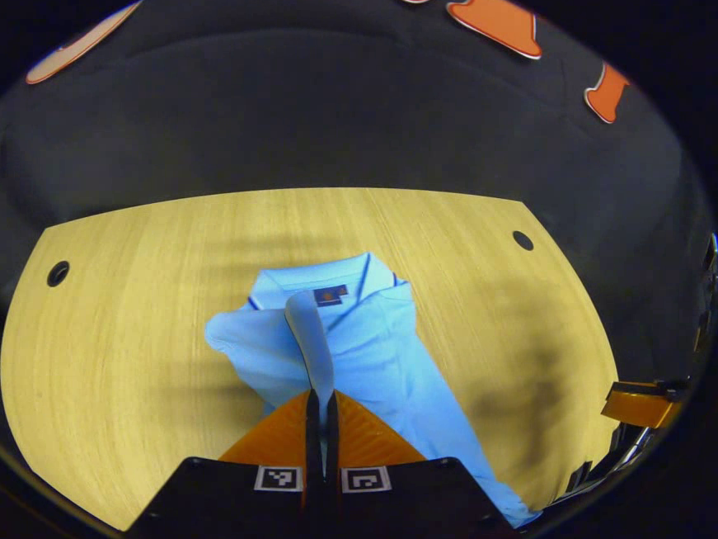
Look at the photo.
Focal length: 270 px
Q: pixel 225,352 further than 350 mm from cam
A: No
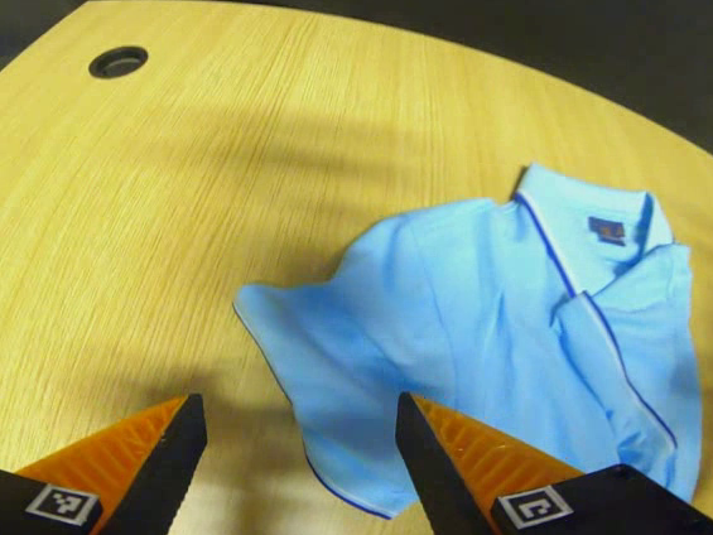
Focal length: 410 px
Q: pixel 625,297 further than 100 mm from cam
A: Yes
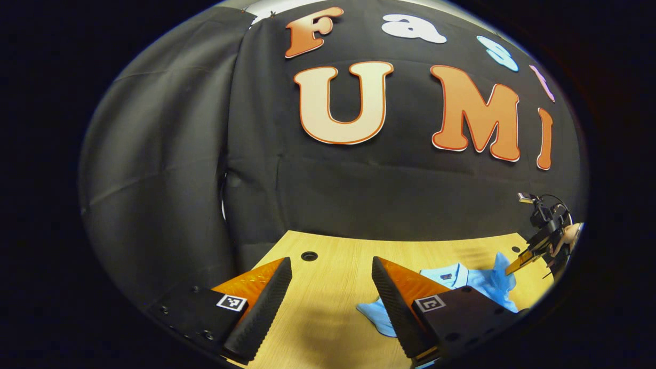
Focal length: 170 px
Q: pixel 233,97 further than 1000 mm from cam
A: No
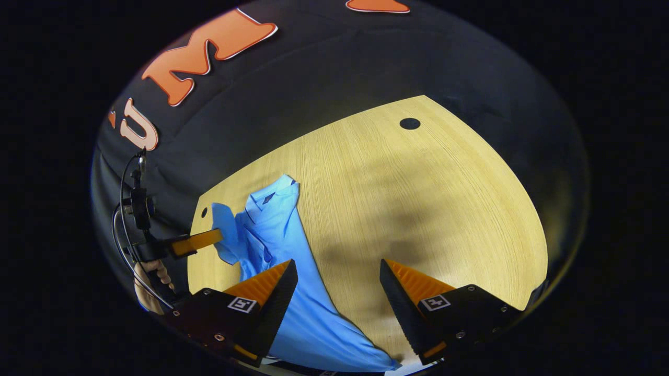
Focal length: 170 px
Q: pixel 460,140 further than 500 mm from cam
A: No
